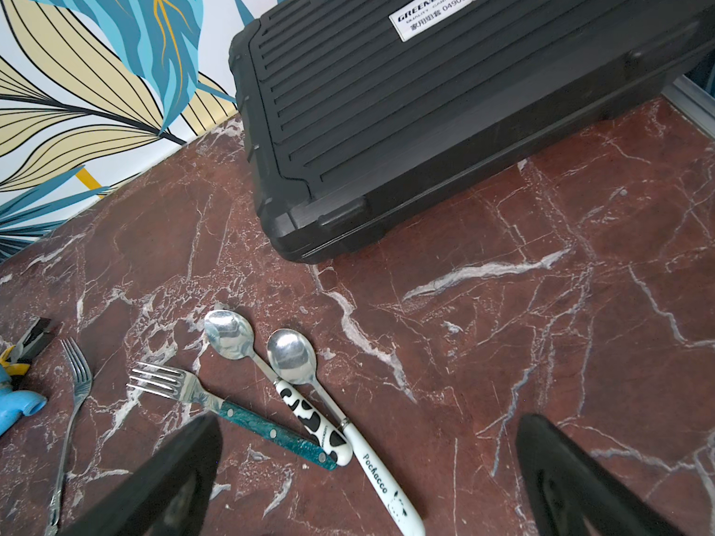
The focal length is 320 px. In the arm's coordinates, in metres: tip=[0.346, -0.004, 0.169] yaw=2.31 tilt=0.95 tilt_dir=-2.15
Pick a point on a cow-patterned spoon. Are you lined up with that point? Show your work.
Cow-patterned spoon: pixel (302, 406)
Going straight down, the gripper lands at: (440, 420)
Gap right in the picture ~ -0.105 m
Gap up in the picture ~ 0.008 m
Picture right, in the arm's axes = (cos(yaw), sin(yaw)) = (cos(2.31), sin(2.31)) = (-0.674, 0.739)
Picture up, in the arm's axes = (-sin(yaw), cos(yaw)) = (-0.739, -0.674)
Move = gap right * picture right + gap up * picture up = -0.105 * (-0.674, 0.739) + 0.008 * (-0.739, -0.674) = (0.065, -0.083) m
New position = tip + move = (0.346, -0.004) + (0.065, -0.083) = (0.411, -0.087) m
Distance to move = sqrt(0.065**2 + (-0.083)**2) = 0.105 m
Lined up (within 0.02 m)? 0.105 >= 0.02, so no
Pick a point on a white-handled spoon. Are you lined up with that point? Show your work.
White-handled spoon: pixel (376, 465)
Going straight down, the gripper lands at: (440, 420)
Gap right in the picture ~ -0.045 m
Gap up in the picture ~ -0.027 m
Picture right, in the arm's axes = (cos(yaw), sin(yaw)) = (cos(2.31), sin(2.31)) = (-0.674, 0.739)
Picture up, in the arm's axes = (-sin(yaw), cos(yaw)) = (-0.739, -0.674)
Move = gap right * picture right + gap up * picture up = -0.045 * (-0.674, 0.739) + (-0.027) * (-0.739, -0.674) = (0.050, -0.015) m
New position = tip + move = (0.346, -0.004) + (0.050, -0.015) = (0.396, -0.019) m
Distance to move = sqrt(0.050**2 + (-0.015)**2) = 0.052 m
Lined up (within 0.02 m)? 0.052 >= 0.02, so no
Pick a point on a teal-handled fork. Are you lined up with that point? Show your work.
Teal-handled fork: pixel (235, 412)
Going straight down, the gripper lands at: (440, 420)
Gap right in the picture ~ -0.171 m
Gap up in the picture ~ 0.004 m
Picture right, in the arm's axes = (cos(yaw), sin(yaw)) = (cos(2.31), sin(2.31)) = (-0.674, 0.739)
Picture up, in the arm's axes = (-sin(yaw), cos(yaw)) = (-0.739, -0.674)
Move = gap right * picture right + gap up * picture up = -0.171 * (-0.674, 0.739) + 0.004 * (-0.739, -0.674) = (0.112, -0.129) m
New position = tip + move = (0.346, -0.004) + (0.112, -0.129) = (0.458, -0.133) m
Distance to move = sqrt(0.112**2 + (-0.129)**2) = 0.171 m
Lined up (within 0.02 m)? 0.171 >= 0.02, so no
